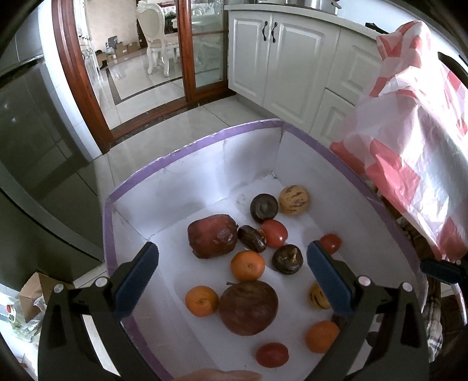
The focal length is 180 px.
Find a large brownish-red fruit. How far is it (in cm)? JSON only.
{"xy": [213, 234], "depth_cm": 20.6}
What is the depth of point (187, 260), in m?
0.231
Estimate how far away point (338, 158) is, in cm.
18.1
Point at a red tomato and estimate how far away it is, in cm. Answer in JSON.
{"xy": [273, 230], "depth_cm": 23.2}
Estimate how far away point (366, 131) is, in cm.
12.0
